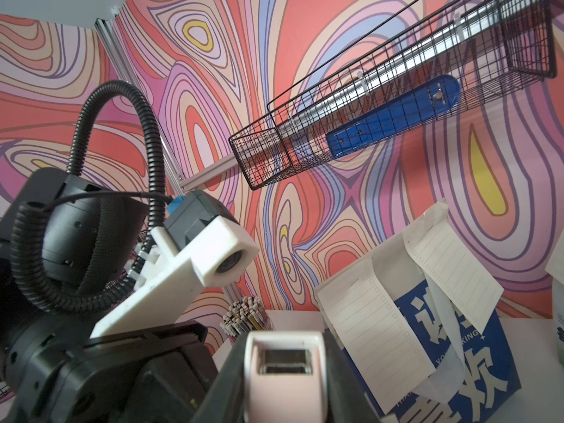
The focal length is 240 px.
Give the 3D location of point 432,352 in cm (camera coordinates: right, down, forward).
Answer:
(17.7, 15.4, 27.2)

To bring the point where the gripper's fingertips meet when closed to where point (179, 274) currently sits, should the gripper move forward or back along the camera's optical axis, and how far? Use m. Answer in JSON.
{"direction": "forward", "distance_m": 0.038}

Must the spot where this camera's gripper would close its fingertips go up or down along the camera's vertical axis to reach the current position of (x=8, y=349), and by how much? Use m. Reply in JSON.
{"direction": "down", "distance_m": 0.028}

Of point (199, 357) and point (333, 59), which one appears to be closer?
point (199, 357)

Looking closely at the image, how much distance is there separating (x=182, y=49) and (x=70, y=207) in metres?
0.611

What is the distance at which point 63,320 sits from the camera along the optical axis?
5.95 inches

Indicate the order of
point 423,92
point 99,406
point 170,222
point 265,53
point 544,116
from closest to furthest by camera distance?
point 99,406 → point 170,222 → point 423,92 → point 544,116 → point 265,53

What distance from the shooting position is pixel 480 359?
0.288 metres

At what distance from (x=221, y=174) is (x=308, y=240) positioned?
31.2cm

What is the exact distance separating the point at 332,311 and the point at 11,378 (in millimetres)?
240

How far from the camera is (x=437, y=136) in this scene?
403 millimetres

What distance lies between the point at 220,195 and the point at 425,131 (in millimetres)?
557

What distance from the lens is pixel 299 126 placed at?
18.83 inches

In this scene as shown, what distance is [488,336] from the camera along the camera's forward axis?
292 millimetres

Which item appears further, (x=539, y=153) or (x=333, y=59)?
(x=333, y=59)

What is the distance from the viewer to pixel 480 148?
0.377 meters

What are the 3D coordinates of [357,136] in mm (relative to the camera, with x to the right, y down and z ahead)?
(96, -89, 299)

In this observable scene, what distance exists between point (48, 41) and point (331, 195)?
80.5 cm

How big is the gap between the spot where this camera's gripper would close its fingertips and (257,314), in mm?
365

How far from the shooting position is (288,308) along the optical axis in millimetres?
744

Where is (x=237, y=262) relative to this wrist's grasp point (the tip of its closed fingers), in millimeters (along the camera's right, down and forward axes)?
(-30, -22, 49)

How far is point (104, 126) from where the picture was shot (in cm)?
67.1

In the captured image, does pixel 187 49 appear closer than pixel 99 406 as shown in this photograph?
No

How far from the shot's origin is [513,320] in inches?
15.88

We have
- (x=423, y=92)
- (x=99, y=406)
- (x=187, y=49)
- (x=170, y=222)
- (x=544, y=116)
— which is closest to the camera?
(x=99, y=406)

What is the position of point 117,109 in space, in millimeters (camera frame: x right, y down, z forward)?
(-482, -277, 706)

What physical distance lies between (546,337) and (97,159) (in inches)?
39.24
